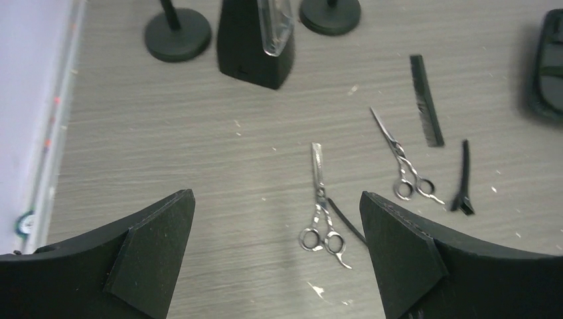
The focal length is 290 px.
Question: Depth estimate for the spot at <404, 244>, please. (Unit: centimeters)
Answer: The spot at <404, 244> lies at roughly 9.6 cm from the camera.

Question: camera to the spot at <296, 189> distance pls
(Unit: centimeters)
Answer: Along the camera's viewing axis, the spot at <296, 189> is 38.0 cm out.

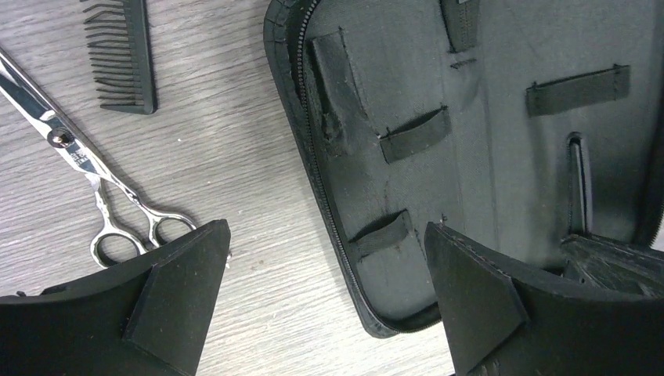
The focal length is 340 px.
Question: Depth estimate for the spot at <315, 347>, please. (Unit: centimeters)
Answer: The spot at <315, 347> lies at roughly 24.1 cm from the camera.

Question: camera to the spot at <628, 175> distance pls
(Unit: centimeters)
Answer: Along the camera's viewing axis, the spot at <628, 175> is 18.8 cm out.

